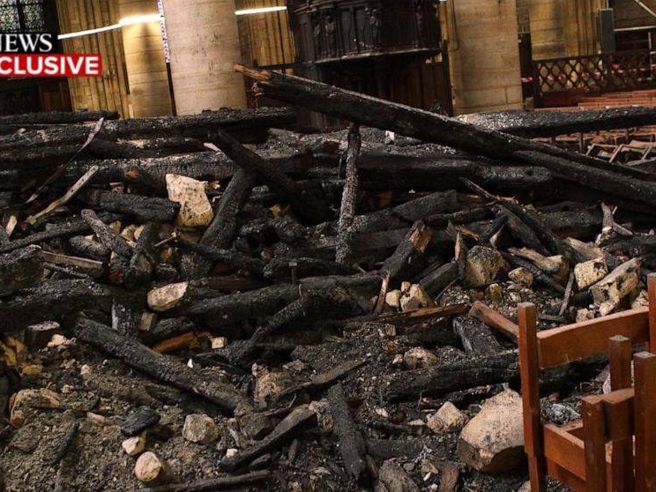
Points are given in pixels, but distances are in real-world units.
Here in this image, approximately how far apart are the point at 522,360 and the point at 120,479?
2295 millimetres

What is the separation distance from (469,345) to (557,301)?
1.04 m

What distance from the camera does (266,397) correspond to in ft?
15.8

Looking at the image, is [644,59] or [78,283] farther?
[644,59]

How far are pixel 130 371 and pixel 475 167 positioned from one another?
159 inches

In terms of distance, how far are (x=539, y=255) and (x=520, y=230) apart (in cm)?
36

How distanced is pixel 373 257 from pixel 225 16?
7.28 meters

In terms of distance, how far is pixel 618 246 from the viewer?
6732 mm

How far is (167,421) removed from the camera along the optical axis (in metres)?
4.58

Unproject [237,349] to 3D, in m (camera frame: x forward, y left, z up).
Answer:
(5.47, 0.62, -0.72)

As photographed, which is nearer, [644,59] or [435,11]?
[435,11]

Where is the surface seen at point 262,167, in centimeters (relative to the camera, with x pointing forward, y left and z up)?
(706, 59, 70)

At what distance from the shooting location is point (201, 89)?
12698 mm

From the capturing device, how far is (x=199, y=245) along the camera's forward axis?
20.8 ft

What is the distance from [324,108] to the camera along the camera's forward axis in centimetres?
692

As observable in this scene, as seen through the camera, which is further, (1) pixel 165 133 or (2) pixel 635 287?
(1) pixel 165 133

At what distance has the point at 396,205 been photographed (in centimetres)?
755

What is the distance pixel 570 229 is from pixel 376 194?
1815mm

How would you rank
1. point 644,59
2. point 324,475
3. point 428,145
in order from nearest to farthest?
point 324,475
point 428,145
point 644,59

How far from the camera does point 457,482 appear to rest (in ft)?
13.0

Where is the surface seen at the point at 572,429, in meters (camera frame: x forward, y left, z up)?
(2.96, -0.91, -0.69)

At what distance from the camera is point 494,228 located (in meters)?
6.80

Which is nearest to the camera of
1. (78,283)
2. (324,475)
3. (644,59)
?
(324,475)
